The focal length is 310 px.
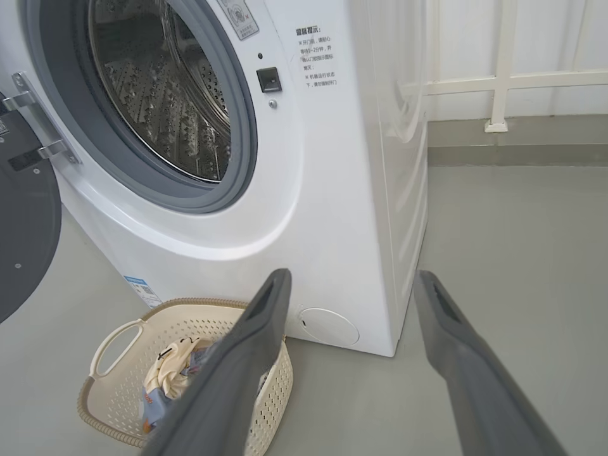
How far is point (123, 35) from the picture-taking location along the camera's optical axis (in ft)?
1.66

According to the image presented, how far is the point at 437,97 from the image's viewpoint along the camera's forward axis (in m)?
0.97

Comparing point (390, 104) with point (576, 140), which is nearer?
point (390, 104)

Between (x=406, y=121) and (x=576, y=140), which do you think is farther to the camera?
(x=576, y=140)

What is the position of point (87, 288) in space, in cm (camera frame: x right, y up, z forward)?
(-56.5, -15.9, 89.7)

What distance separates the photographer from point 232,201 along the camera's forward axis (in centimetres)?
43.4

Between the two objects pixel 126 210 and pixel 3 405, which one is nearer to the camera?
pixel 126 210

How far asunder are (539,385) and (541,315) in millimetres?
128

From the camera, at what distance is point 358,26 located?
0.24 meters

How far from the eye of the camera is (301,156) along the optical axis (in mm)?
323

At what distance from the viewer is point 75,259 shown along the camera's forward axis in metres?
1.02

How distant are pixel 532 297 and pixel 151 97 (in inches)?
29.10

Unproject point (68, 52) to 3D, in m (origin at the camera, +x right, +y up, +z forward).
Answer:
(-0.297, 0.222, 0.424)

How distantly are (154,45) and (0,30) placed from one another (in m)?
0.21

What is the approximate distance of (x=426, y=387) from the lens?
0.45 metres

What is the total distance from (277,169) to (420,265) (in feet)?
1.38

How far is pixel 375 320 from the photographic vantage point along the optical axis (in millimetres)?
435

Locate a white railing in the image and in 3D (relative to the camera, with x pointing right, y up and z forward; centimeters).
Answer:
[501, 76], at (55.4, 42.8, 82.3)
